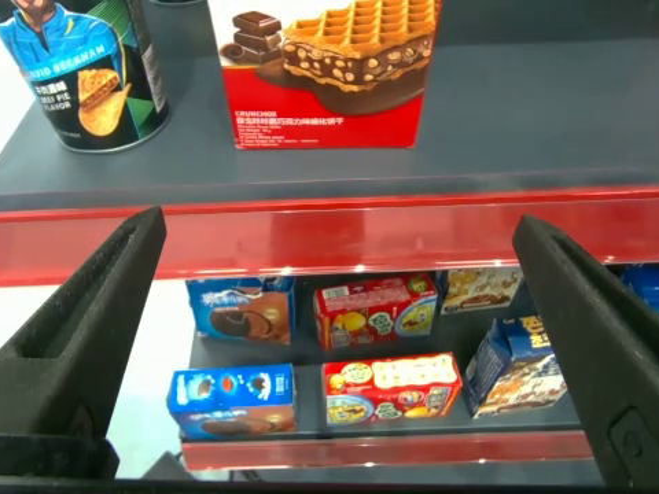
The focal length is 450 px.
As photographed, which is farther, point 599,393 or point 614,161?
point 614,161

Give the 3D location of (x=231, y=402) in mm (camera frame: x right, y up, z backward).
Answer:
(-96, -152, -428)

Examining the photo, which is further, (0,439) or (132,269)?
(132,269)

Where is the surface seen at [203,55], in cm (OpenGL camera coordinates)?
(-8.1, 12.3, -28.3)

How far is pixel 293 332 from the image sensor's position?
551mm

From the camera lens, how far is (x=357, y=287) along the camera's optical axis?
508 millimetres

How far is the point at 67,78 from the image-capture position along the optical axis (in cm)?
19.2

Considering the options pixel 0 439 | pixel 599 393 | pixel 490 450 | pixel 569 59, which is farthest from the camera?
pixel 490 450

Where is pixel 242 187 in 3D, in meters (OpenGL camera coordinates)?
(-0.041, 0.028, -0.210)

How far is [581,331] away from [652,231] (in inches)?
6.89

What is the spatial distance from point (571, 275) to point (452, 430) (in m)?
0.445

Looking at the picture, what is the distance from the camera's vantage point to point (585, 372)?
0.319ft

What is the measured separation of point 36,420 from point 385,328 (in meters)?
0.484

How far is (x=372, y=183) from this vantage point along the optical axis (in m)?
0.216

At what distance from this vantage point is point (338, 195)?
21.6 cm

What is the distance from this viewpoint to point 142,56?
0.206m

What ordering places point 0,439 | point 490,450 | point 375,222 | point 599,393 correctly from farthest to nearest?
1. point 490,450
2. point 375,222
3. point 599,393
4. point 0,439

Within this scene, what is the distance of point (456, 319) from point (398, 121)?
41.4cm

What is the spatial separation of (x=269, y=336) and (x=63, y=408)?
0.483 metres

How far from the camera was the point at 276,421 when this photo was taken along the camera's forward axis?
453mm

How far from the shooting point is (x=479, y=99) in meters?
0.265

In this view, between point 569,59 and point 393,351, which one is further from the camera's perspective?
point 393,351

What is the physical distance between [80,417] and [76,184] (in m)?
0.161
